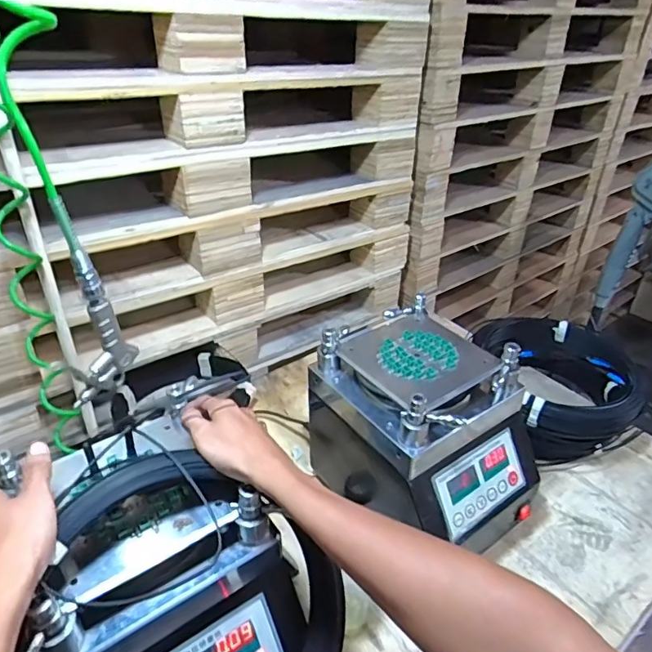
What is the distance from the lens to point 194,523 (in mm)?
465

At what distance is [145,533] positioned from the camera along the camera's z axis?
458mm

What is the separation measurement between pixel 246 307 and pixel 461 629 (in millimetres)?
873

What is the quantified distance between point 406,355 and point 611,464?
50.6 cm

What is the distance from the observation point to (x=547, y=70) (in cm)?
133.8

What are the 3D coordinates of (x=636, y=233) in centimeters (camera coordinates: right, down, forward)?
(96.1, -28.6, 151.9)

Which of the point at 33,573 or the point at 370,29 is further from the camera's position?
the point at 370,29

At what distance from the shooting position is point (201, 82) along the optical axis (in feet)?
2.797

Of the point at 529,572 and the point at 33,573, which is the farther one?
the point at 529,572

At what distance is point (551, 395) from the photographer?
1.073 metres

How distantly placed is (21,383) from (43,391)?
65 mm

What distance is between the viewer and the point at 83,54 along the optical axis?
1.058 metres

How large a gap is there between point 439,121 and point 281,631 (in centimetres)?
111.1

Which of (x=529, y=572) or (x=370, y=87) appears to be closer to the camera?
(x=529, y=572)

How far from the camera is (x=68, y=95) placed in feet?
2.595

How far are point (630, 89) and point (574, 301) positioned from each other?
2.956 feet

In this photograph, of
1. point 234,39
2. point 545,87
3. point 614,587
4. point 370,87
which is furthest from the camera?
point 545,87

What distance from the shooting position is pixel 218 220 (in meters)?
0.991

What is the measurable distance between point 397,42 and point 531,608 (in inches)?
42.45

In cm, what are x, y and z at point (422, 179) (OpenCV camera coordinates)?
(24.9, -37.5, 127.9)

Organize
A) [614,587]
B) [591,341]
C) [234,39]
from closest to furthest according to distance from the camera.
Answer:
[614,587] < [234,39] < [591,341]

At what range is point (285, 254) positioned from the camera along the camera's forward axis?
1117mm

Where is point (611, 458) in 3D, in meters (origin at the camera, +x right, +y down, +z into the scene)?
(0.527, 0.245, 0.905)
